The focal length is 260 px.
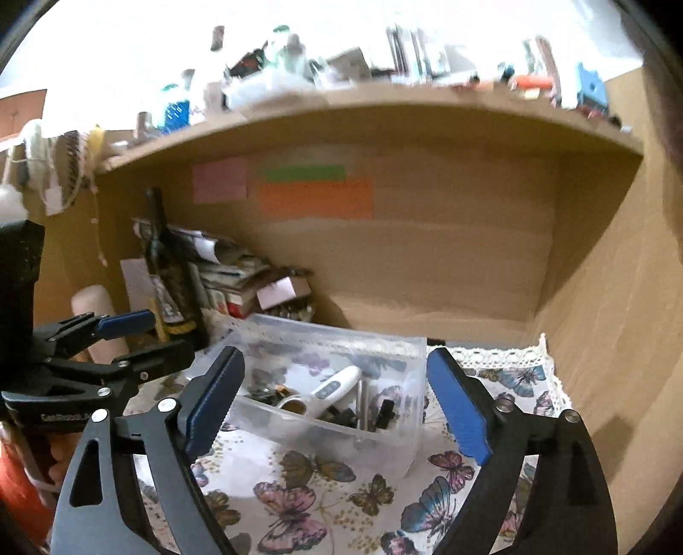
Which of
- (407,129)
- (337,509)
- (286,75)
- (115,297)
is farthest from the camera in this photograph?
(115,297)

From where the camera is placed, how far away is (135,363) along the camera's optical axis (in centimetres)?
10.9

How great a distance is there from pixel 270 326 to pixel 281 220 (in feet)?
0.636

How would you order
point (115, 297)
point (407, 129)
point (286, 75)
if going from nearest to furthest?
1. point (286, 75)
2. point (407, 129)
3. point (115, 297)

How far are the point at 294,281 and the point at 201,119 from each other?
0.292 meters

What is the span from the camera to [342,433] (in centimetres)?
20.3

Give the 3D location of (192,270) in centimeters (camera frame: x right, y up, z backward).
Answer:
(-23.7, 2.1, -39.4)

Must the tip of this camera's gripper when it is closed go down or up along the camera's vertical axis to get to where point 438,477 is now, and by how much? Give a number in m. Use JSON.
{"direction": "down", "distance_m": 0.163}

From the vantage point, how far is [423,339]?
0.318 meters

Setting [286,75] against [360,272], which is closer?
[286,75]

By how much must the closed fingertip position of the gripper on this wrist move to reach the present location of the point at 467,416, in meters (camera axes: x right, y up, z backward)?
(0.043, -0.008, 0.057)

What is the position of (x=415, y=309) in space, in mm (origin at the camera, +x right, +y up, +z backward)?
(145, -47, -454)

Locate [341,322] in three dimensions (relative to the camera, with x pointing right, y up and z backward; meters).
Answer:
(0.012, -0.076, -0.507)

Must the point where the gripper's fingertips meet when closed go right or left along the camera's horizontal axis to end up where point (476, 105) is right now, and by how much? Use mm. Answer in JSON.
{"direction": "right", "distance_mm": 105}

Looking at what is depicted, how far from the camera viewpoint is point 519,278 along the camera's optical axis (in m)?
0.371

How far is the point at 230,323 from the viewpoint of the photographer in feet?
1.437

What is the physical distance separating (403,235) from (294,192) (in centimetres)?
19.9

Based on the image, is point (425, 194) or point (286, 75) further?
point (425, 194)

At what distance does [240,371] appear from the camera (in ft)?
0.339

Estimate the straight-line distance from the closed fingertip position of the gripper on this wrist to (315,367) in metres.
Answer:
0.273

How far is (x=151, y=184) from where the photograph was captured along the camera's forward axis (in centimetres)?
44.3

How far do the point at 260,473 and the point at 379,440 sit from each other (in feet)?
0.450

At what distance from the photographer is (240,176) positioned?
452 millimetres

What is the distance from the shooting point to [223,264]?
1.424ft

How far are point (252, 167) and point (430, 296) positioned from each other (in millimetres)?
397

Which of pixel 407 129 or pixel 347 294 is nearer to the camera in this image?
pixel 407 129

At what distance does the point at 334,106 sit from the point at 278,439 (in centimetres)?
32.8
